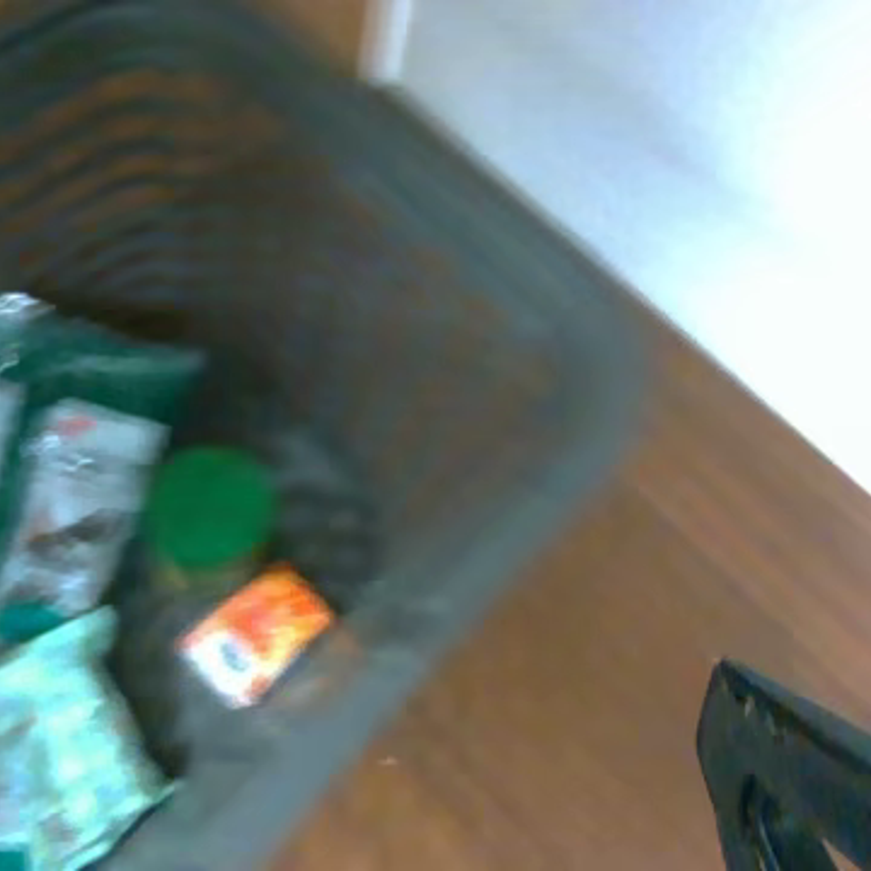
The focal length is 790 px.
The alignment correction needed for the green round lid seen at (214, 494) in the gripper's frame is 2.5 in left and 5.6 in down.
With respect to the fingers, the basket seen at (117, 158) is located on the left.
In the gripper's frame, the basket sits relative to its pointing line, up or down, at 0.9 in up.
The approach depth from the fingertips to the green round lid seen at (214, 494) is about 11.7 in.
